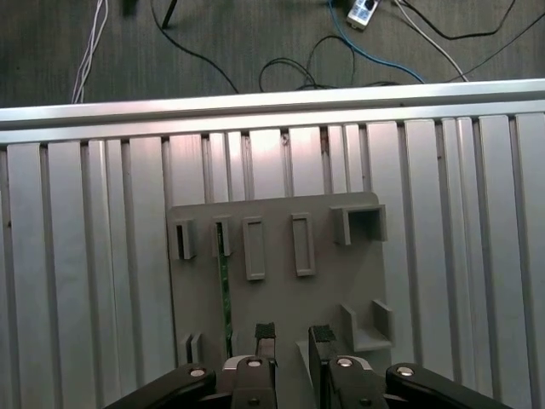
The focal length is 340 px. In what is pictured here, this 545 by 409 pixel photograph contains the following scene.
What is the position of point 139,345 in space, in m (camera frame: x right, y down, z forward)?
(-0.129, 0.133, 0.328)

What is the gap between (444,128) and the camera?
0.345 metres

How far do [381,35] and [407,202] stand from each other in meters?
1.091

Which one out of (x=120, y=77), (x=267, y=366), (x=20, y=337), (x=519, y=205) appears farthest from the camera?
(x=120, y=77)

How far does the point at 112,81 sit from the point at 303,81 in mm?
663

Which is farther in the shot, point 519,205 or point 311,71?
point 311,71

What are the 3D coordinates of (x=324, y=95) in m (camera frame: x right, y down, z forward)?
(0.054, -0.115, 0.340)

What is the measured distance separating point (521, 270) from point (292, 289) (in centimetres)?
24.0

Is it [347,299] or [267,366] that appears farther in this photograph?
[347,299]

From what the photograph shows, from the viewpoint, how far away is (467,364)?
339 millimetres

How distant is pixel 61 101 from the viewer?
1151mm

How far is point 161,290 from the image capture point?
12.94 inches

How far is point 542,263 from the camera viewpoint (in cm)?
34.5

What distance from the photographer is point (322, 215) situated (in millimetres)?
331

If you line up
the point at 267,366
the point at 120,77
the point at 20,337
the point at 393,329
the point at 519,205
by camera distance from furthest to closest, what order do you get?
the point at 120,77
the point at 519,205
the point at 20,337
the point at 393,329
the point at 267,366

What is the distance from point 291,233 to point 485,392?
0.256m

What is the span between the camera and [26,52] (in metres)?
1.157

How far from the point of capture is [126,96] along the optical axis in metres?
1.159

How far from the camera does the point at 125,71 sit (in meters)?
1.163

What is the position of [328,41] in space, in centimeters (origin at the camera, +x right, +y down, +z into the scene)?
(20.3, -59.8, 119.3)

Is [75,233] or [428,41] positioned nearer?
[75,233]

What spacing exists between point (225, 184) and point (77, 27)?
1207 mm

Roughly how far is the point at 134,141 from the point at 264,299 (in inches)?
7.94
